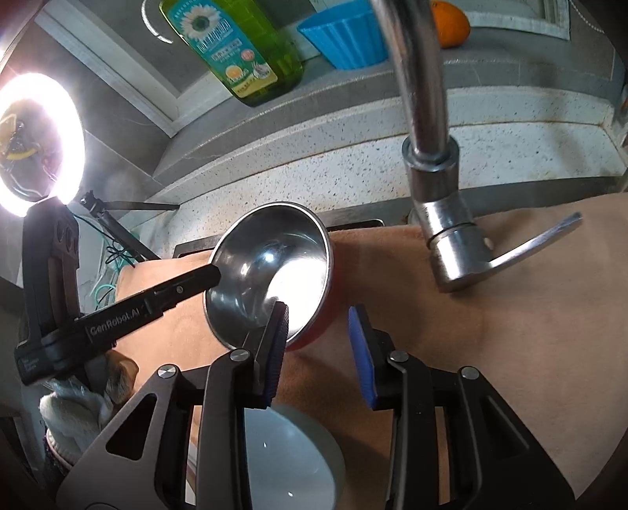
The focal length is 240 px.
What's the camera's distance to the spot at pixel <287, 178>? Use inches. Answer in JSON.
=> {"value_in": 12.4}
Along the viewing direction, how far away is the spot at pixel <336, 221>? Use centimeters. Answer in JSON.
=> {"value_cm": 25.2}
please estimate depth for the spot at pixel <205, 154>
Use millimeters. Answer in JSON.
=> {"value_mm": 324}
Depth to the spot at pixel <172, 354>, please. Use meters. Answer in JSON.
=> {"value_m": 0.247}
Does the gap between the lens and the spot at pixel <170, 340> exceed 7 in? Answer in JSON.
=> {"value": true}
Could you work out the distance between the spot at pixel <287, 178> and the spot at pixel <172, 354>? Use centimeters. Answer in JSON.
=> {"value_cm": 27.7}
